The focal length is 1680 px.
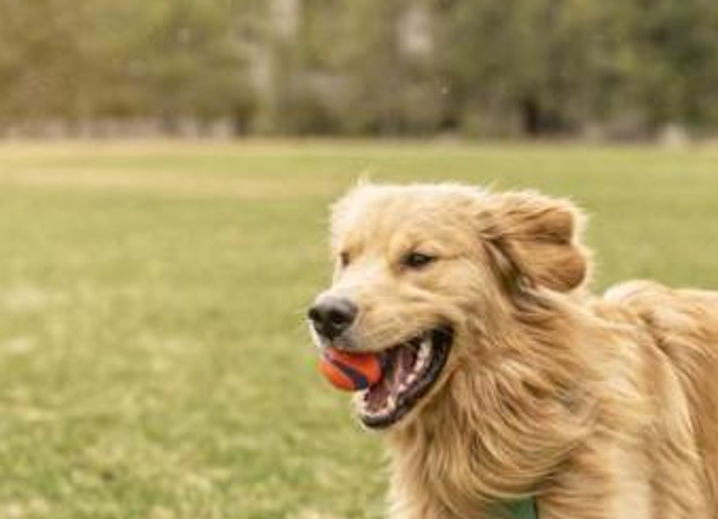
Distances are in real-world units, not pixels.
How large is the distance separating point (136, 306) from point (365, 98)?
55.3 meters

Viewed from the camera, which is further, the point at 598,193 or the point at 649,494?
the point at 598,193

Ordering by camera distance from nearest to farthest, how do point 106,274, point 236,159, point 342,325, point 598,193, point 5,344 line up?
point 342,325
point 5,344
point 106,274
point 598,193
point 236,159

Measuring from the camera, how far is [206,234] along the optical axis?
954 inches

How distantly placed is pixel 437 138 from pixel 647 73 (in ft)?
34.9

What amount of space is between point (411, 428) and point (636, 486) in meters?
0.60

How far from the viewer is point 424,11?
6833 centimetres

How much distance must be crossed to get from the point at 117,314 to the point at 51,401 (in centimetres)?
457

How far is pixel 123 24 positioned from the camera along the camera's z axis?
77.3 metres

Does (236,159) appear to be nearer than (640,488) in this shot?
No

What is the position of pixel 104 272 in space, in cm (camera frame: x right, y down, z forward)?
(-289, 15, 1926)

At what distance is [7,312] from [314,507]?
8.33m

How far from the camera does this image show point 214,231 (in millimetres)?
24537

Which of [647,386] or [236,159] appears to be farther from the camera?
[236,159]

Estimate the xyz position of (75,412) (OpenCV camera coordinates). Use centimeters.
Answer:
(-175, 94, 1043)

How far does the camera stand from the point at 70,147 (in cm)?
6550

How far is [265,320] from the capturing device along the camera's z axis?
48.4 feet

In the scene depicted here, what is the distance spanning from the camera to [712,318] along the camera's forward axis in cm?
483

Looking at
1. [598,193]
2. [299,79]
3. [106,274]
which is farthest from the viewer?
[299,79]

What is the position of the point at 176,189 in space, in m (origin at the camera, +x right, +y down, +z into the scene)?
(-3.84, -1.47, 35.75)

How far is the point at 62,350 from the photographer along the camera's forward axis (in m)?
13.1

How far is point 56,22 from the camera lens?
77.5m

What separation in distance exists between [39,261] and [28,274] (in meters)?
1.51
